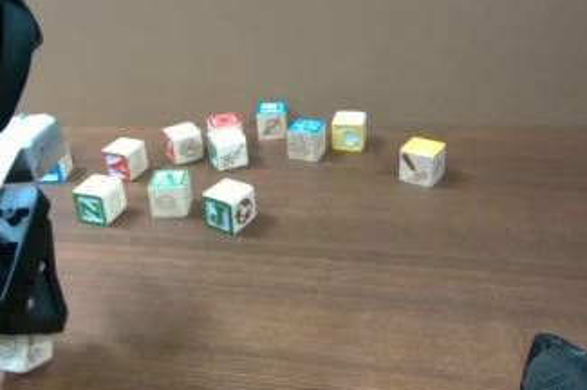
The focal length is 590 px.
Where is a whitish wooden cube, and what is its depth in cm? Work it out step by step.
Position in the image: (232, 203)
Edges: (230, 179), (230, 232)
Size in the image = 232 - 179 = 53 px
Physical size ~ 4.2 cm
Distance from the camera = focal length * physical size / size in the image = 590 * 4.2 / 53 = 46.8 cm
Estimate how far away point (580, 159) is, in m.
0.52
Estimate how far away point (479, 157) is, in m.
0.54
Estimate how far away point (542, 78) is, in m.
0.57
